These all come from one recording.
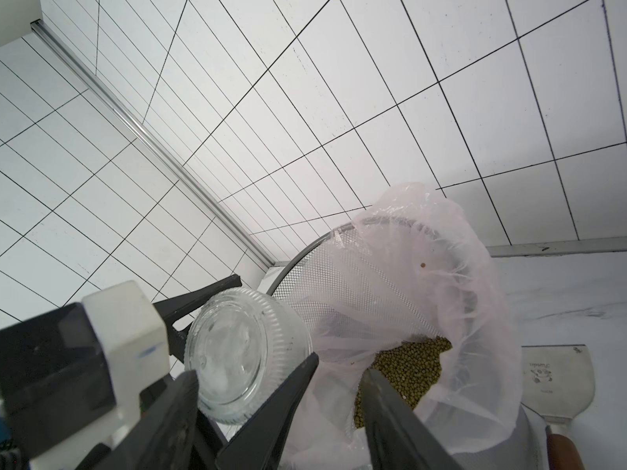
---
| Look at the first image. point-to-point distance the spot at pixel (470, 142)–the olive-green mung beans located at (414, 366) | 12.2 inches |
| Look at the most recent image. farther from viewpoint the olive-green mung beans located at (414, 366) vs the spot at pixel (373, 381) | the olive-green mung beans located at (414, 366) |
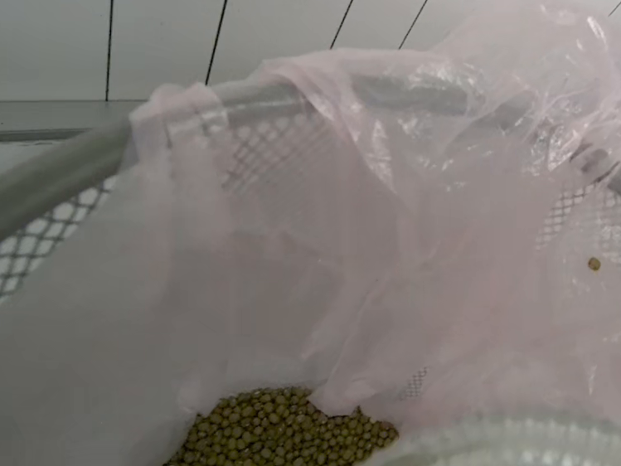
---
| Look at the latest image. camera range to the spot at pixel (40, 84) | 16.4 inches |
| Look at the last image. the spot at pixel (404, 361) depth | 9.2 inches |
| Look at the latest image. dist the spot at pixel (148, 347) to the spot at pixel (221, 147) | 2.2 inches |
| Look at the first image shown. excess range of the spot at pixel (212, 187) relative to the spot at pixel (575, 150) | 17.9 inches |
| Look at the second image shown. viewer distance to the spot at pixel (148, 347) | 5.9 inches |
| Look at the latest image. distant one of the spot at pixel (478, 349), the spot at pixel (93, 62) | the spot at pixel (93, 62) |
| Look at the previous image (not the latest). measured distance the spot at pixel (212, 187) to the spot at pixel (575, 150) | 31.2 inches |
